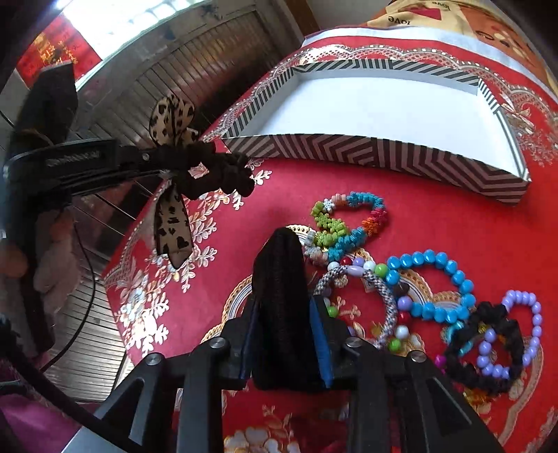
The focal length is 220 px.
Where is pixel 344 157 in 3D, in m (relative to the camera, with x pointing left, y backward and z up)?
(-0.059, -0.181, 0.083)

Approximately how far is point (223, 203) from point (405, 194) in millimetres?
189

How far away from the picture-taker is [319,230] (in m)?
0.172

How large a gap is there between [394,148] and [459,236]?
0.085 metres

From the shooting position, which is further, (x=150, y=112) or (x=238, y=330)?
(x=150, y=112)

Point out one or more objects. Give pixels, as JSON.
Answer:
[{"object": "black scrunchie", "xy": [488, 348]}, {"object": "thick black hair band", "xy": [279, 265]}]

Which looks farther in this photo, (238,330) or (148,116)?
(148,116)

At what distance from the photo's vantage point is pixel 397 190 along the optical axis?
0.158m

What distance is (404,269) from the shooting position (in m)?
0.132

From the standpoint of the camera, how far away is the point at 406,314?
0.111 m

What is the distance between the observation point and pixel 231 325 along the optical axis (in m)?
0.091

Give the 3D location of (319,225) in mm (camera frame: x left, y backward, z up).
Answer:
(-30, -169, 17)

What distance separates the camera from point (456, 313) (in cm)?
9.8

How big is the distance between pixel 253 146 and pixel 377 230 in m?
0.163

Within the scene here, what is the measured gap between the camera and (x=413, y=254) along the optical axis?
128 mm

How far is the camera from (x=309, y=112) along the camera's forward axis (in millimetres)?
253

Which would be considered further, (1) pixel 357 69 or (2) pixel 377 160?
(1) pixel 357 69

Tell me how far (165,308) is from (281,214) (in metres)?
0.163
